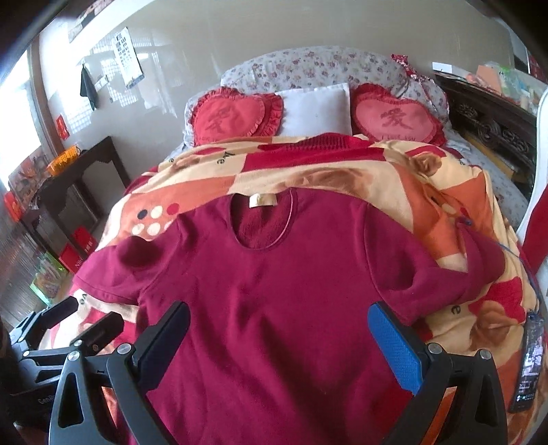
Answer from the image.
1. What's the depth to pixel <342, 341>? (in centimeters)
Pixel <342, 341> sits about 20.0 cm away.
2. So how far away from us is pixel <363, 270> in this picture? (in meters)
0.241 m.
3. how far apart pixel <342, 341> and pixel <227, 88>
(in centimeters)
It comes to 104.7 cm.
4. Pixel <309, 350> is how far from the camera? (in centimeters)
Maybe 20.2 cm.
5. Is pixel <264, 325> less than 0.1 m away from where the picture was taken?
no
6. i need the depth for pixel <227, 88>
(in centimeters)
Approximately 77.5 cm.
